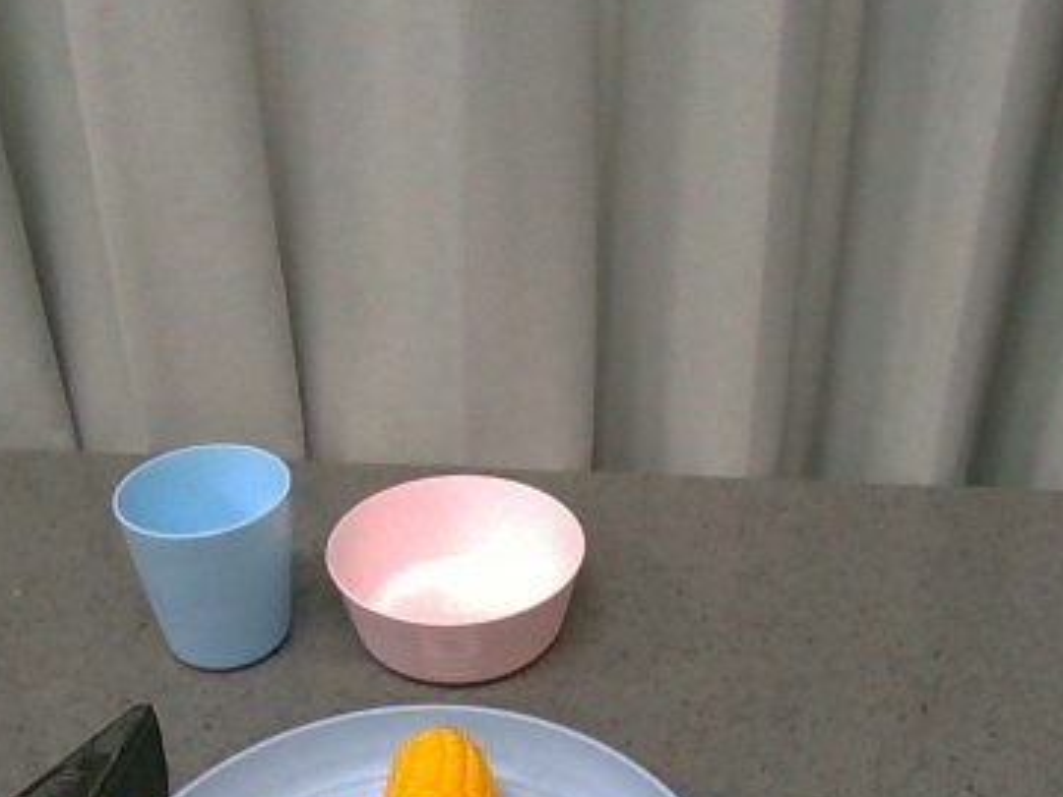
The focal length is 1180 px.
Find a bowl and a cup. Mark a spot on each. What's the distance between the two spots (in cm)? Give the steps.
Bowl: at (453, 568), depth ≈ 60.6 cm
Cup: at (178, 500), depth ≈ 55.6 cm
Offset across the image ≈ 13.2 cm
Depth offset = 60.6 - 55.6 = 5.0 cm
Straight-line distance = √(offset across the image² + depth offset²) = √(13.2² + 5.0²) = 14.1 cm
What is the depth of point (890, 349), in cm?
67.2
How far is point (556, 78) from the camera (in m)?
0.60
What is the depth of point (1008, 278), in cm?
65.1
